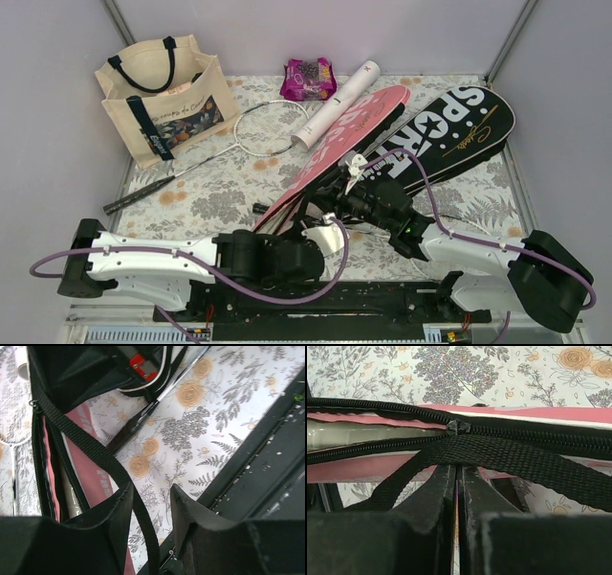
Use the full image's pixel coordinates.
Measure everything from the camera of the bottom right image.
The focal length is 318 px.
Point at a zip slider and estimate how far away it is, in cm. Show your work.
Location: (456, 426)
Edge pixels: (446, 427), (470, 427)
Apparent span = 470 - 446 = 24 px
Physical span ≈ 1.1 cm
Depth = focal length · physical span / apparent span = 318 · 1.1 / 24 = 14.6 cm
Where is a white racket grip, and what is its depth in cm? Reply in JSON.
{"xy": [317, 433], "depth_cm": 17.9}
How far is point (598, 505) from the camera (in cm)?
11.4
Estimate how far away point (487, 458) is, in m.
0.122
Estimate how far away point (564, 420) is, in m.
0.141
